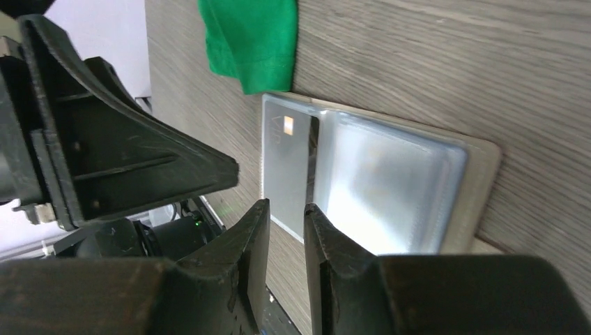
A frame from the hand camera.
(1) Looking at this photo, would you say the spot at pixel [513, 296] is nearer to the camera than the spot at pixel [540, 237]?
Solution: yep
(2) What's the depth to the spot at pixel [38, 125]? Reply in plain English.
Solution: Maybe 5.6 inches.
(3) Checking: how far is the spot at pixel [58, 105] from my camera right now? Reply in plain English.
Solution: The depth is 5.4 inches.
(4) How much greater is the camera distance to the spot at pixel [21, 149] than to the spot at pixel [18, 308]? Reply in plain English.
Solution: Around 4.1 inches deeper.
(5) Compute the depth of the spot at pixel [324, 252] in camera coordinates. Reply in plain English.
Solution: Maybe 3.2 inches.
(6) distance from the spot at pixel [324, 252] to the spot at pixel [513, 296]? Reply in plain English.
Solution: 2.1 inches
